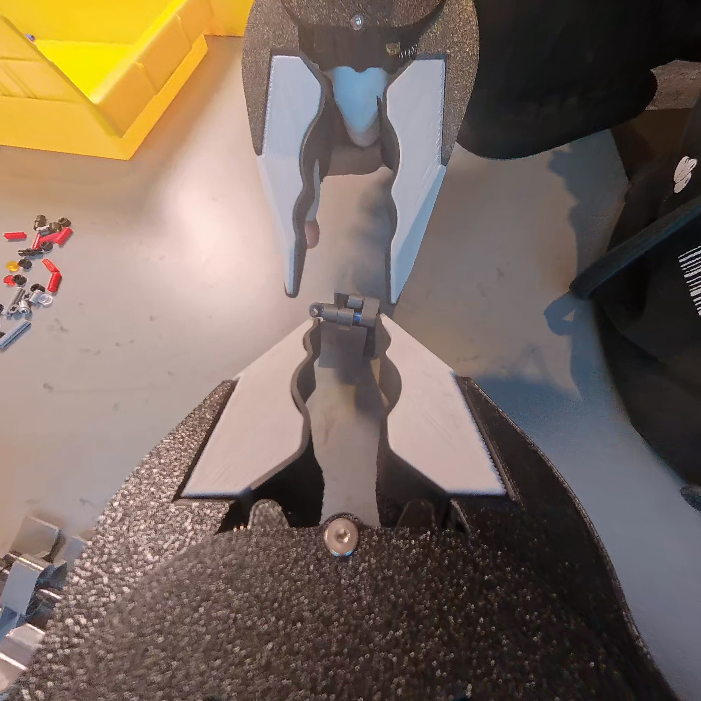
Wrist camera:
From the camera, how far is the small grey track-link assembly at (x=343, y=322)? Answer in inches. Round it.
~6 inches
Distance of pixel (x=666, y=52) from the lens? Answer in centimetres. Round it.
~21 centimetres
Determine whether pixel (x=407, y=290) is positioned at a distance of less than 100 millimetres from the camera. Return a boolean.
false
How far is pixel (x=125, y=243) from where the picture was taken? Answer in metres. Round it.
~0.24 metres
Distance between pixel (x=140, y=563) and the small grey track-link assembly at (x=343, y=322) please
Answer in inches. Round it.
~5 inches
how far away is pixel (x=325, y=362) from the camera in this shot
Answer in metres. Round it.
~0.19 metres
